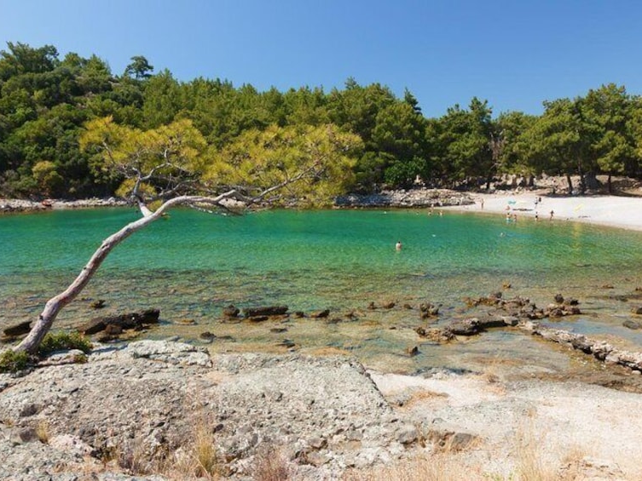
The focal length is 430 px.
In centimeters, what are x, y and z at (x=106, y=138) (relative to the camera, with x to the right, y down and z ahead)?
(-729, -347, 1494)

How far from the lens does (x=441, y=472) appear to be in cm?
600

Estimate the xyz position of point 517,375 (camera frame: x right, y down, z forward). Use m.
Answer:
(6.15, 4.23, 13.48)

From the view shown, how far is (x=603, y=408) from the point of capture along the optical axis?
34.6ft

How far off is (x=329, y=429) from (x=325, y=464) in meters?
1.22

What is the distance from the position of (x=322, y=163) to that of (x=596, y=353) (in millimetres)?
11389

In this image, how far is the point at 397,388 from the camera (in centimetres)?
1208

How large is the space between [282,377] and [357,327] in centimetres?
785

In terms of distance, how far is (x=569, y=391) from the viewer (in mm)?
11979

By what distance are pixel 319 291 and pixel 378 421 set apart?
15.7m

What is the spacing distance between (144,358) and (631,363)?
587 inches

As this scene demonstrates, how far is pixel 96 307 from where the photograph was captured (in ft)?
71.3

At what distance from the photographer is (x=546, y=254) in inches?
1421

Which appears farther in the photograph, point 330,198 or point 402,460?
point 330,198

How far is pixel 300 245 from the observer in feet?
134

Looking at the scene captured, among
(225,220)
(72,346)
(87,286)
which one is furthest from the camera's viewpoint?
(225,220)

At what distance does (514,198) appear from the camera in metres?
77.7

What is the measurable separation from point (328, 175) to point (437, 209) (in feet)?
205

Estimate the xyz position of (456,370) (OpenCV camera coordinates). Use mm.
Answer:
(4387, 4219, 13950)

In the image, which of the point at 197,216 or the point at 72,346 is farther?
the point at 197,216

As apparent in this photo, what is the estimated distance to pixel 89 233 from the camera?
48.6 m

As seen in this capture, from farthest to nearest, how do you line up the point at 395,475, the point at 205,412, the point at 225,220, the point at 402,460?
the point at 225,220 > the point at 205,412 > the point at 402,460 > the point at 395,475

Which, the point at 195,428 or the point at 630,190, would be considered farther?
the point at 630,190
